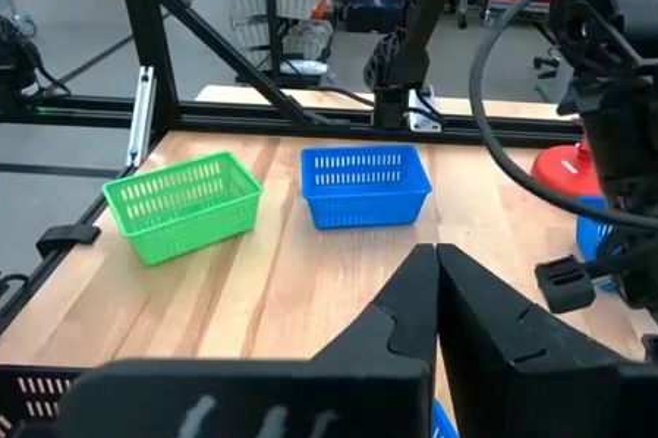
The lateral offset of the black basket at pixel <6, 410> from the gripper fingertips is thirty centimetres left.
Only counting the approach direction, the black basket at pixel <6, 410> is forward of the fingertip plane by seventeen centimetres.
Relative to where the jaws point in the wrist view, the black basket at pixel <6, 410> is twenty-three centimetres down.
